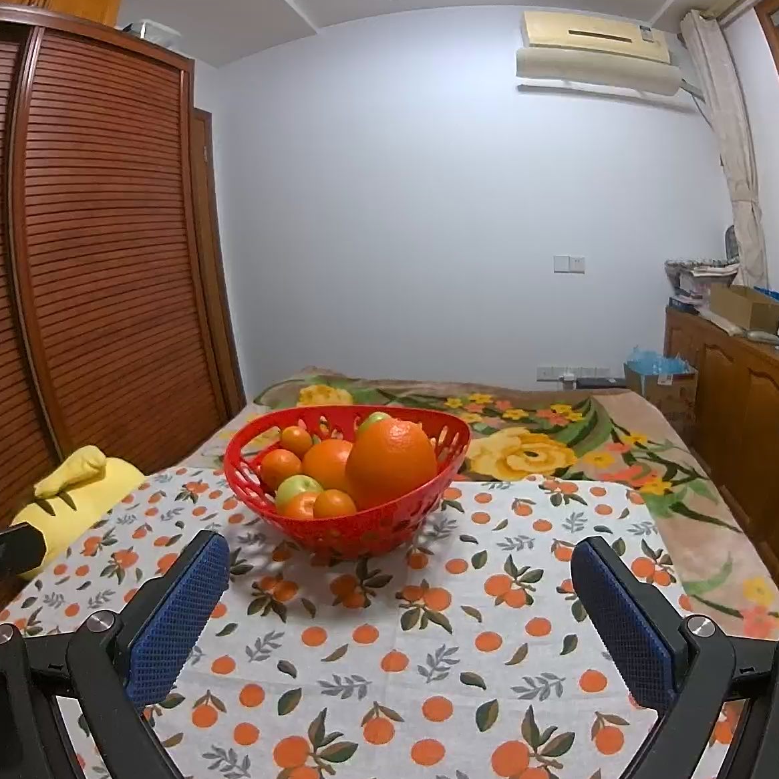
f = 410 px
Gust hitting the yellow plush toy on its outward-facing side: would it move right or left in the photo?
right
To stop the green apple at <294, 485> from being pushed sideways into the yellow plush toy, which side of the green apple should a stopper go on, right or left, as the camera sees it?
left
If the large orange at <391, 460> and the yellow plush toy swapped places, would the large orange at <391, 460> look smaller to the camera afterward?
yes
